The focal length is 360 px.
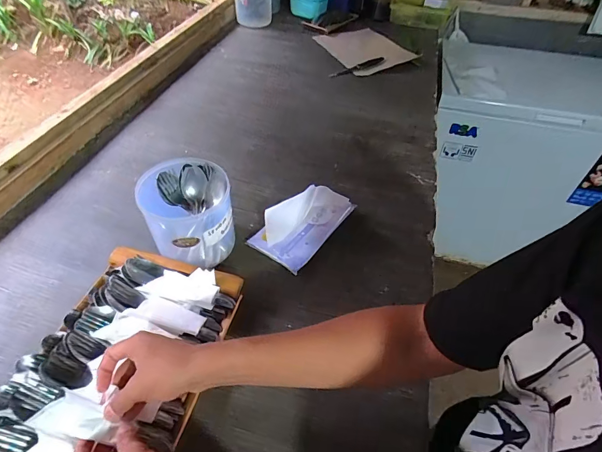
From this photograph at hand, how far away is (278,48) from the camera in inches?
50.18

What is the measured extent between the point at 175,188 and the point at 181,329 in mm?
237

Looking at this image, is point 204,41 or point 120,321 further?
point 204,41

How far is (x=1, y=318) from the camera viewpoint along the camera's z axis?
552 mm

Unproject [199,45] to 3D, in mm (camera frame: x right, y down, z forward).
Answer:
(-341, -605, 1212)

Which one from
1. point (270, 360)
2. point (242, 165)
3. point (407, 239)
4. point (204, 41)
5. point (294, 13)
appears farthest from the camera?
point (294, 13)

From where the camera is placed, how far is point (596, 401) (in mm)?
219

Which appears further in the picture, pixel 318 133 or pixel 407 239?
pixel 318 133

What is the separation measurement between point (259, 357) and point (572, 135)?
4.763ft

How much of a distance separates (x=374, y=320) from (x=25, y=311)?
0.54 m

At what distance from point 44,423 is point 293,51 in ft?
4.00

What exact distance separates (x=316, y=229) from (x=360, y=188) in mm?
179

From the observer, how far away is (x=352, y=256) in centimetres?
63.6

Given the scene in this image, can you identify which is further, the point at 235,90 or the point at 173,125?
the point at 235,90

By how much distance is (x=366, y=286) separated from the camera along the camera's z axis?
1.975ft

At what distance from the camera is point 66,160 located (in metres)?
0.78

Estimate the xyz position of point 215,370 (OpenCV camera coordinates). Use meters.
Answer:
(-0.090, 0.153, 0.381)

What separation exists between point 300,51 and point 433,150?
2.097ft

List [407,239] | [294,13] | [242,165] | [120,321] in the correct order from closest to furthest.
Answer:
[120,321] → [407,239] → [242,165] → [294,13]

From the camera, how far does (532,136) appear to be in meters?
1.32

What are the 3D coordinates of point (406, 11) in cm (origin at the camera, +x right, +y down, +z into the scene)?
(41.1, -83.6, 140.4)

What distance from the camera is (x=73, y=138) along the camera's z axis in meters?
0.81

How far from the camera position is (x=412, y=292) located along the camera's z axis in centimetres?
60.1
